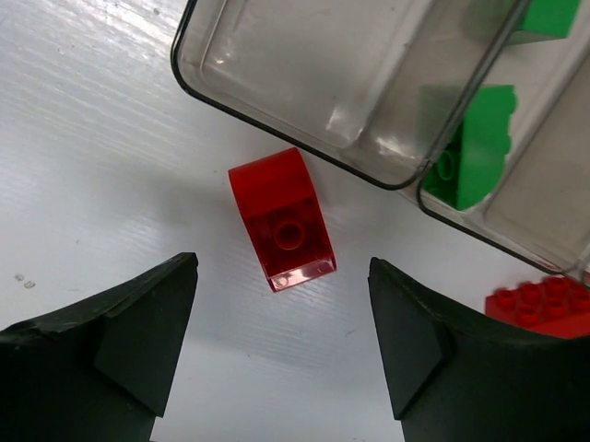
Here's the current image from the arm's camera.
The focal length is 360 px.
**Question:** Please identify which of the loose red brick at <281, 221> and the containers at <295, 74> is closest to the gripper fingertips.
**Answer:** the loose red brick

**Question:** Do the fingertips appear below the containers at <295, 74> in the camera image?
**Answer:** yes

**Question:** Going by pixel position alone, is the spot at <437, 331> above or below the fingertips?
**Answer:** below

